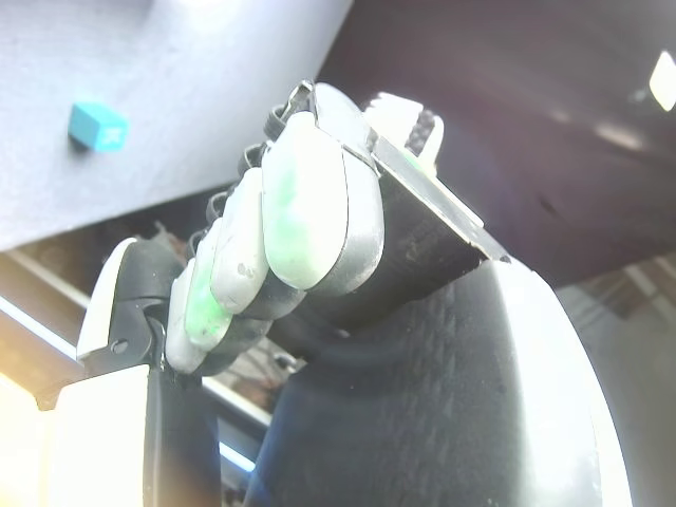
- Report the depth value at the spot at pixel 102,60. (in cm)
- around 26.6 cm
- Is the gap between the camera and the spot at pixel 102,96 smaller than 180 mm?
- no
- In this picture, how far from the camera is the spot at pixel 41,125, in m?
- around 0.253 m
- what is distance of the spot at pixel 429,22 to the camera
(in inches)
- around 23.3 in
